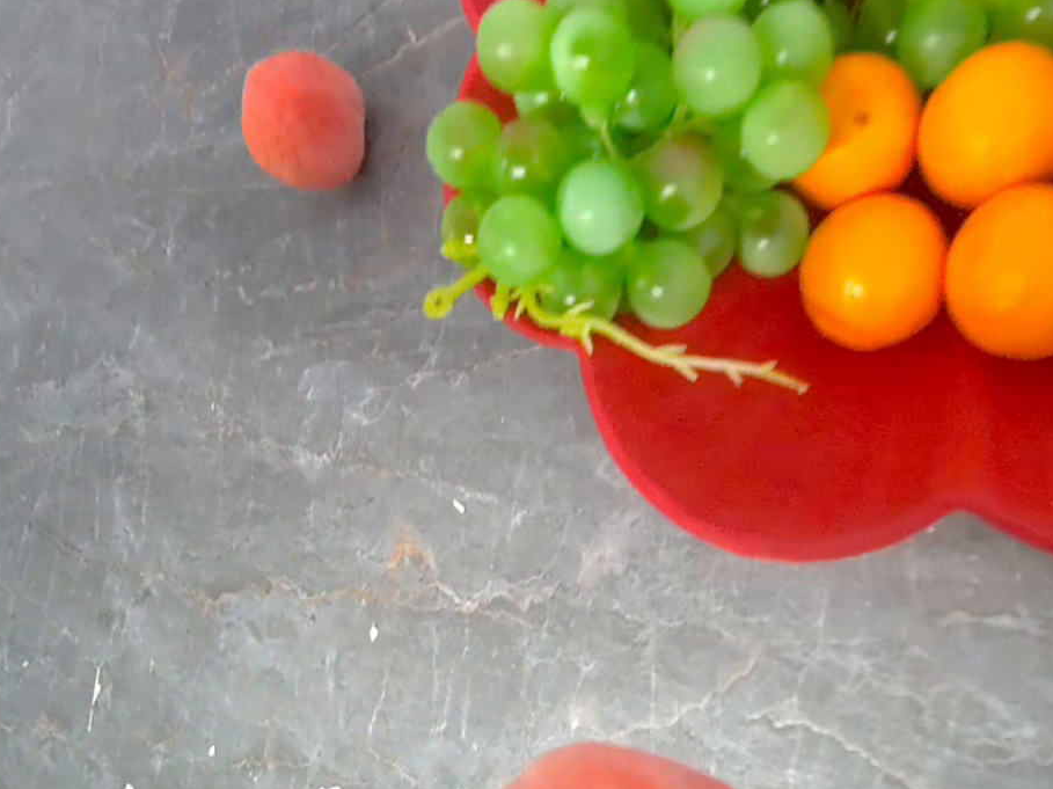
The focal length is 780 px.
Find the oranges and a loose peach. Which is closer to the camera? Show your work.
Oranges: at (1000, 123), depth: about 16.1 cm
Loose peach: at (302, 119), depth: about 26.3 cm
Comparison: 16.1 < 26.3
Closer to the camera: oranges
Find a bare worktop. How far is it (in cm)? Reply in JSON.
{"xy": [379, 640], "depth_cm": 26.4}
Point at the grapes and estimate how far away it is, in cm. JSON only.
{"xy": [657, 87], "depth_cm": 17.2}
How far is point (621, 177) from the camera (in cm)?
15.9
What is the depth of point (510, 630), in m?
0.240
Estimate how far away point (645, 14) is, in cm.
18.4
